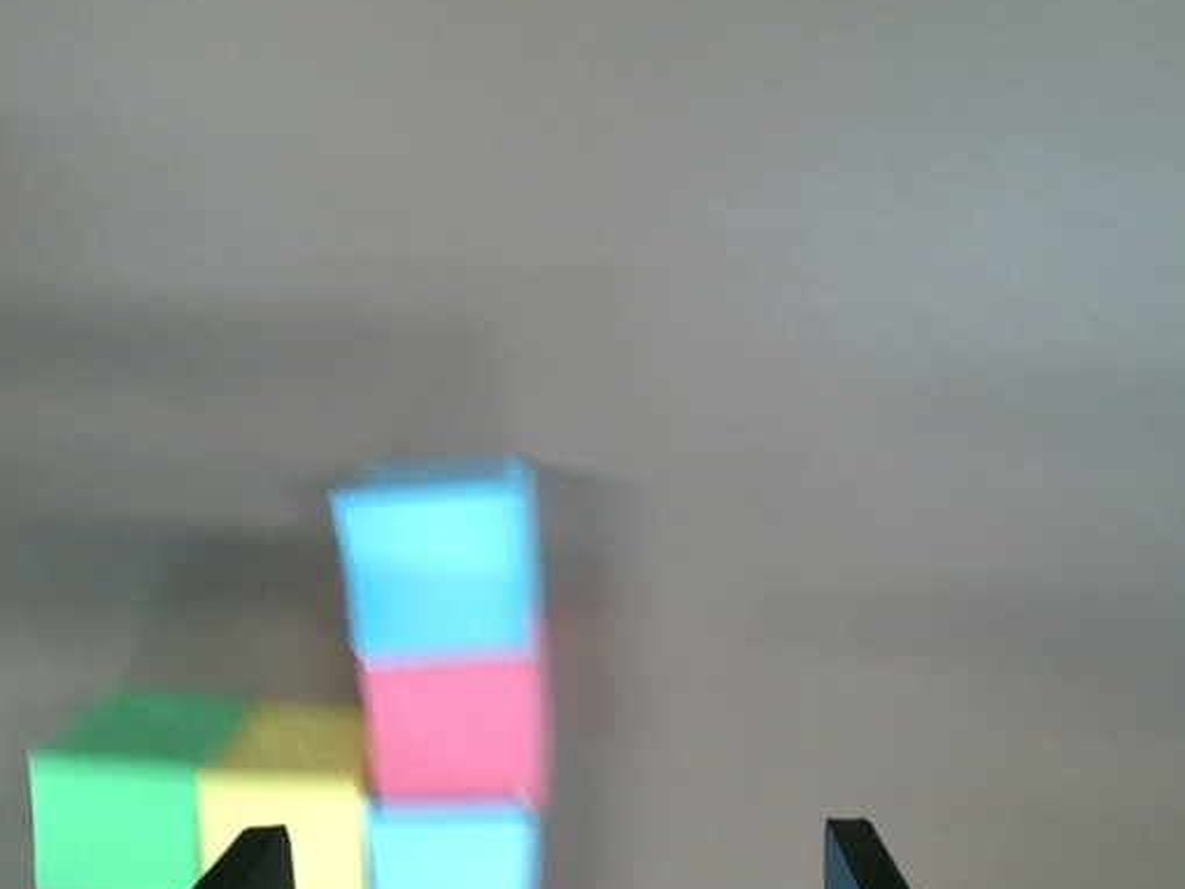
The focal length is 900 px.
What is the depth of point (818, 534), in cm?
36.9
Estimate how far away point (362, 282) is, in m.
0.342
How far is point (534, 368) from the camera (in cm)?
35.1
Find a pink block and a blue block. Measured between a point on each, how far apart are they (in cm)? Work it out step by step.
Pink block: at (457, 729), depth ≈ 32.2 cm
Blue block: at (457, 869), depth ≈ 33.3 cm
Offset across the image ≈ 5.5 cm
Depth offset = 33.3 − 32.2 = 1.1 cm
Total distance = √(offset across the image² + depth offset²) = √(5.5² + 1.1²) = 5.6 cm
